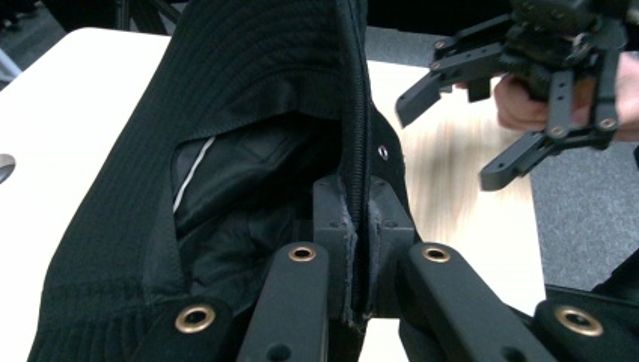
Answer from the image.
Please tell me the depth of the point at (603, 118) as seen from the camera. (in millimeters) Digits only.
179

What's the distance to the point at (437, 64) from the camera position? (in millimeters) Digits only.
253

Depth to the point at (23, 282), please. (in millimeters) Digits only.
256

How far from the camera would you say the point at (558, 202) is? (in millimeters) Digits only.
1094

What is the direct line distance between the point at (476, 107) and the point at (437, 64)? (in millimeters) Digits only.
134

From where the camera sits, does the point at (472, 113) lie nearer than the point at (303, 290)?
no

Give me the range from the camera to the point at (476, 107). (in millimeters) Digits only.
359

